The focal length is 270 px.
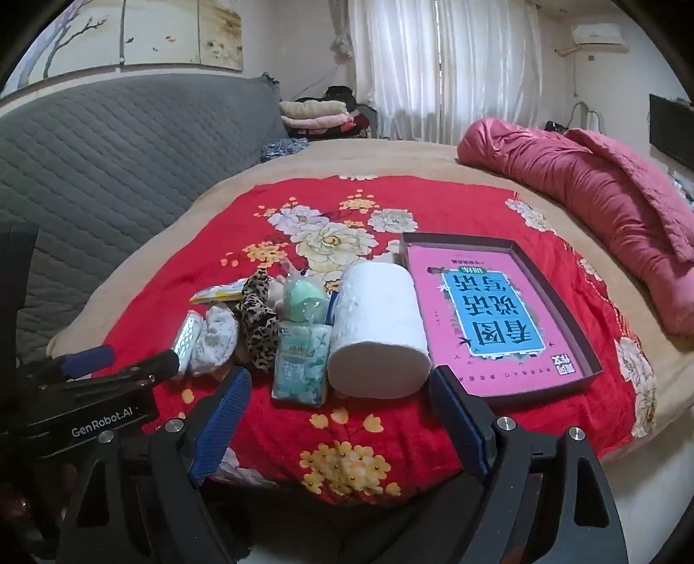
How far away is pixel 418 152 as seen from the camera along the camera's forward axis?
1.227m

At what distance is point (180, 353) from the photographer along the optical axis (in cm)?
24.5

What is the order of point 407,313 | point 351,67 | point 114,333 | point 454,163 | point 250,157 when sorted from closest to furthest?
1. point 407,313
2. point 114,333
3. point 454,163
4. point 250,157
5. point 351,67

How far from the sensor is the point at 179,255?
18.93 inches

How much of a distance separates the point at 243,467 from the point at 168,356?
161 mm

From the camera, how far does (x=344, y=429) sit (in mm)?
228

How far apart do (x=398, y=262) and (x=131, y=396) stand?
39.7 centimetres

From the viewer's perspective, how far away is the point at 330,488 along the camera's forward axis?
21.3 cm

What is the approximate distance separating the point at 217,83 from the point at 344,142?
3.037 ft

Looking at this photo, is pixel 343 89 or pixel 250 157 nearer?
pixel 250 157

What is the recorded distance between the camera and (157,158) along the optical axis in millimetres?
635

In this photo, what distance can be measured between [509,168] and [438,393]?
3.857ft

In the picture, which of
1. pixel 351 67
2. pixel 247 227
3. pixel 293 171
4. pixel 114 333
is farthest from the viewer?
pixel 351 67

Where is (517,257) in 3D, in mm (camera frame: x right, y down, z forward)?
(318, -73, 408)

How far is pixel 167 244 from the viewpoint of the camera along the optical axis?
22.13 inches

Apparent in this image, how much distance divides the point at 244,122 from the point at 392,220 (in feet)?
3.807

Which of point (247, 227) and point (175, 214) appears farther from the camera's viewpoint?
point (175, 214)

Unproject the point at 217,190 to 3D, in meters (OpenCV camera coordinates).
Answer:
(-0.471, -0.404, 0.878)

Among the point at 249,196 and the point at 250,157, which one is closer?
the point at 249,196

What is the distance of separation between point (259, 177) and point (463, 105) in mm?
2532

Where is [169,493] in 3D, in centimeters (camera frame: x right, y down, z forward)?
(-4.5, 5.1, 4.4)

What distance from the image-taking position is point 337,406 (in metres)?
0.244

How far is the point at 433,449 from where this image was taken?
203 millimetres
